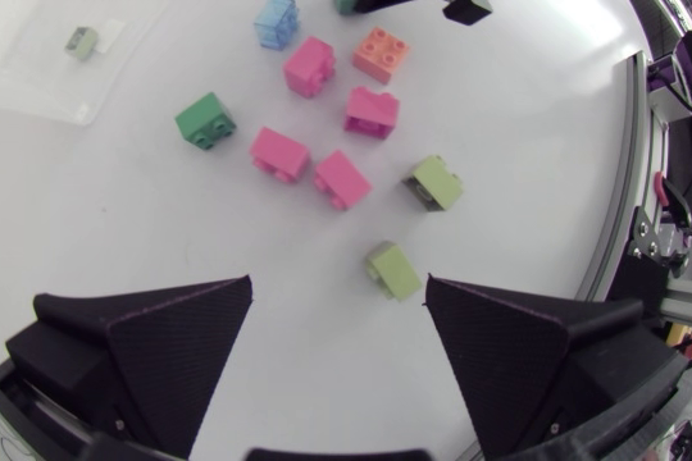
(1) Let's figure out how wide the pink brick at (340, 181) is. Answer in cm.
Solution: 3.0cm.
(2) What depth does the camera see the pink brick at (340, 181) at in cm?
Solution: 16.8cm.
(3) Judging from the image, how far is the lime-green plastic brick at (391, 270) from the green brick at (205, 123) in cm?
Solution: 14.7cm.
(4) I want to know how far the lime-green plastic brick at (391, 270) is from the camera. Answer in cm.
Solution: 16.7cm.
